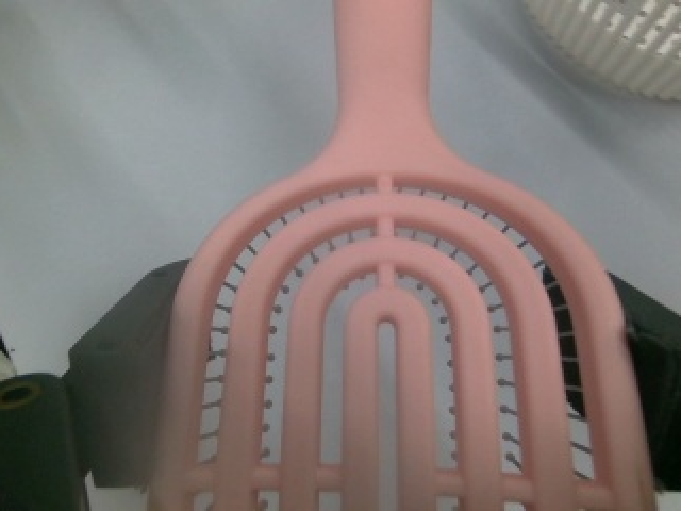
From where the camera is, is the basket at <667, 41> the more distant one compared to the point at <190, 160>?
Nope.

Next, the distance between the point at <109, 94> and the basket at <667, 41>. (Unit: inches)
Around 10.8 in.

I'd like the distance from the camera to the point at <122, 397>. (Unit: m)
Depth: 0.065 m.

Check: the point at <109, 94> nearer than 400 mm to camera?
Yep.

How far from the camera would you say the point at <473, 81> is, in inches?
The camera is 9.6 in from the point at <473, 81>.

